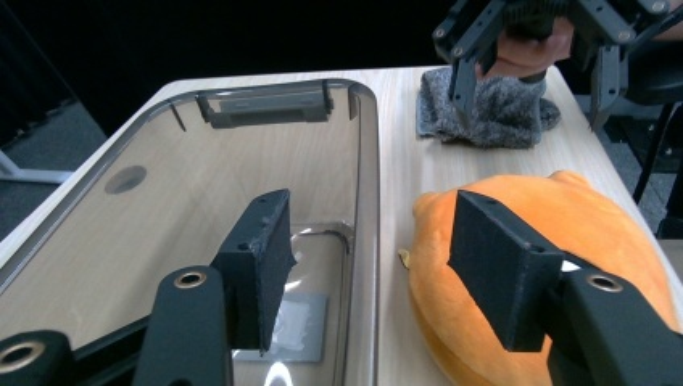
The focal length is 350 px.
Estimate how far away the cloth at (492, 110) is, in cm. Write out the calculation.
Real size ≈ 15.3 cm
Opposite edges: (420, 101), (558, 120)
Size in the image = sqrt((558 - 420)^2 + (120 - 101)^2) = 139 px
Distance from the camera = focal length * real size / size in the image = 350 * 15.3 / 139 = 38.5 cm
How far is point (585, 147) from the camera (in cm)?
34.6
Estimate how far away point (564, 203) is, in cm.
17.6
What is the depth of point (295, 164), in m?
0.29
